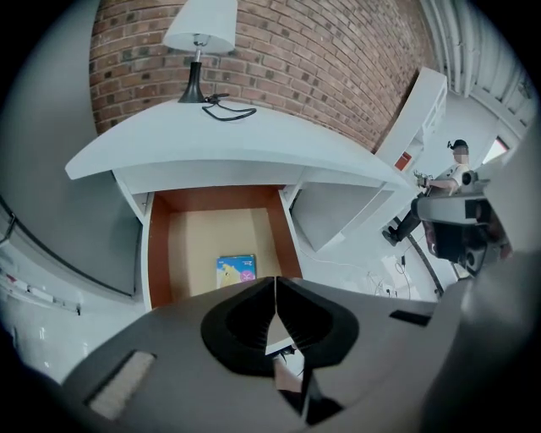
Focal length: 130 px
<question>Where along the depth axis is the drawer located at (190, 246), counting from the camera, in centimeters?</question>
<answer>27.3 cm</answer>
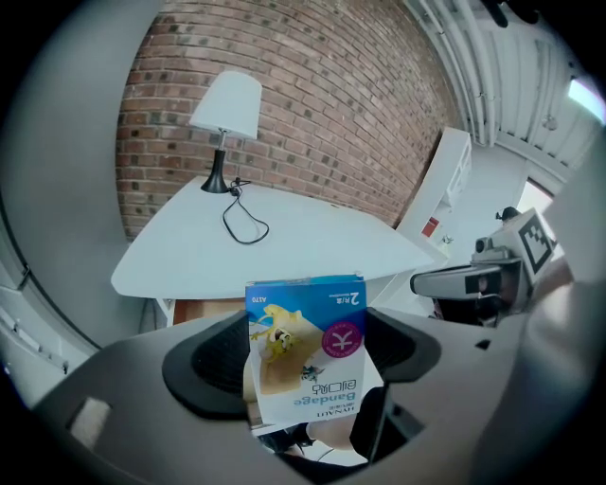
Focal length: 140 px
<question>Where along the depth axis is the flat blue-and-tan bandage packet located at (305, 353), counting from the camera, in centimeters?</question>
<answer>7.8 cm</answer>
